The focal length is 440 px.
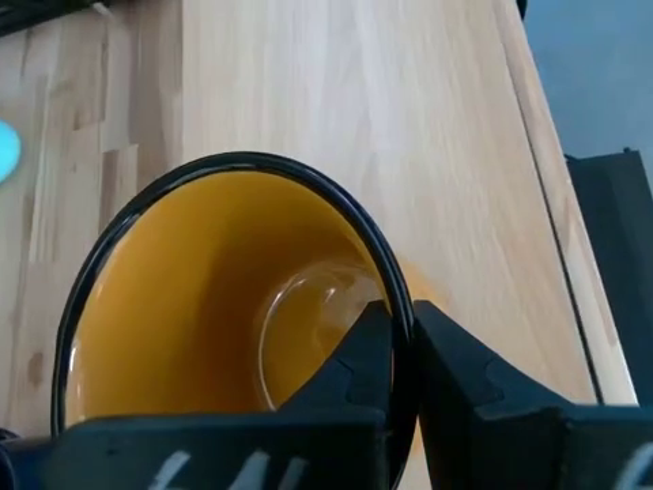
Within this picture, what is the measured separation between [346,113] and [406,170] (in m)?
0.09

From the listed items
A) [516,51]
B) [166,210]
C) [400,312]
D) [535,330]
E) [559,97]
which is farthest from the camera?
[559,97]

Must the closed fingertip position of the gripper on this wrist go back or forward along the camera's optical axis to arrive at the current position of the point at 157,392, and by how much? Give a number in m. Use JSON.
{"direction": "forward", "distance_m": 0.026}

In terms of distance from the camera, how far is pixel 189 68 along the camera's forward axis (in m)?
0.51

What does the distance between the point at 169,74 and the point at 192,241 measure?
44.4 centimetres

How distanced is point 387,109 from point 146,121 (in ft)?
0.89

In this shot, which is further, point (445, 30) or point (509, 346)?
point (445, 30)

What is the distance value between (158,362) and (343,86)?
362 mm

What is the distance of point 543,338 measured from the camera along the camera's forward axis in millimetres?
323

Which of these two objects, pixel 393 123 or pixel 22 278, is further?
pixel 22 278

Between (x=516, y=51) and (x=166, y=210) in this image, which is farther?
(x=516, y=51)

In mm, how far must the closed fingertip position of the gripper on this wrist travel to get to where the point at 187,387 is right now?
75

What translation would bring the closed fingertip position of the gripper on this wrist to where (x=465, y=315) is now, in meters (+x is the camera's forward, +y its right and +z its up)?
(0.236, 0.092, -0.037)

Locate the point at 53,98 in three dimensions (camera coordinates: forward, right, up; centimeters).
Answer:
(56.1, -32.9, 17.7)

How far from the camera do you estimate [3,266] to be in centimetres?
50.6

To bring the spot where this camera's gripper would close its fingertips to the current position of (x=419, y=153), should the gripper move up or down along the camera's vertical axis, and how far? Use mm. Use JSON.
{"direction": "up", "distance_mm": 102}

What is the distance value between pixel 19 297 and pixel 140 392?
0.45 metres

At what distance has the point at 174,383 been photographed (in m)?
0.14

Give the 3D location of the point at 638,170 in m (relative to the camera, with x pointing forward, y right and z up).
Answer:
(0.682, 0.513, 0.122)

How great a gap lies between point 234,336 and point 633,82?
4.370ft

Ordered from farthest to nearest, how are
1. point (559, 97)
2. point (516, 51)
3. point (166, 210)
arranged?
point (559, 97), point (516, 51), point (166, 210)

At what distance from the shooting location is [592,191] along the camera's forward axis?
27.32 inches

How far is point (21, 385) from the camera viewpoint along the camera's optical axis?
456 mm

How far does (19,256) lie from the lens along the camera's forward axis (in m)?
0.50

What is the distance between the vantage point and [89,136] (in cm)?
52.3

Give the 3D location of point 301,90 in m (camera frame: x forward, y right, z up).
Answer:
(0.450, -0.024, 0.156)

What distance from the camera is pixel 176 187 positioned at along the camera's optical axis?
0.12 metres
